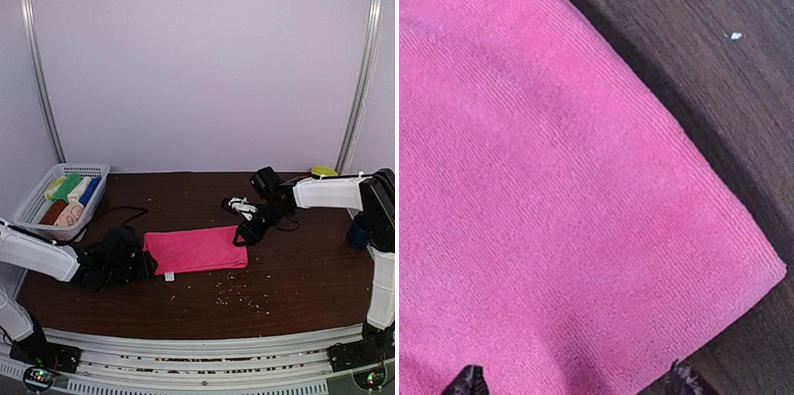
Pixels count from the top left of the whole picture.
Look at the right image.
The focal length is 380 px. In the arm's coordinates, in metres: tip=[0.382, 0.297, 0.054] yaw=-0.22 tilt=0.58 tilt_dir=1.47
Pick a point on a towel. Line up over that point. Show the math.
Towel: at (501, 174)
Going straight down, the gripper lands at: (582, 360)
Offset right in the picture ~ -0.026 m
Offset up in the picture ~ 0.063 m
Picture right, in the arm's axes = (cos(yaw), sin(yaw)) = (cos(-0.22), sin(-0.22)) = (0.976, -0.218)
Picture up, in the arm's axes = (-sin(yaw), cos(yaw)) = (0.218, 0.976)
Move = offset right * picture right + offset up * picture up = -0.026 * (0.976, -0.218) + 0.063 * (0.218, 0.976) = (-0.012, 0.067) m
Target = tip + move = (0.382, 0.297) + (-0.012, 0.067) = (0.370, 0.364) m
Distance to move = sqrt((-0.012)**2 + 0.067**2) = 0.068 m
Already lined up (within 0.02 m)? 0.068 >= 0.02, so no
